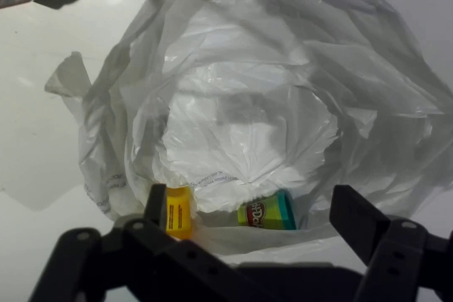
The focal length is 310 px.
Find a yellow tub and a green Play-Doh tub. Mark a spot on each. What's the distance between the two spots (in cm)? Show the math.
Yellow tub: pixel (179, 214), depth: about 32.4 cm
Green Play-Doh tub: pixel (268, 212), depth: about 33.1 cm
Gap across the image: about 9.6 cm
Depth gap = 33.1 - 32.4 = 0.7 cm
Total distance = sqrt(gap across the image^2 + depth gap^2) = sqrt(9.6^2 + 0.7^2) = 9.6 cm
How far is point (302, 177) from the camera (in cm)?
32.3
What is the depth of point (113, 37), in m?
0.27
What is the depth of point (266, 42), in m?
0.25
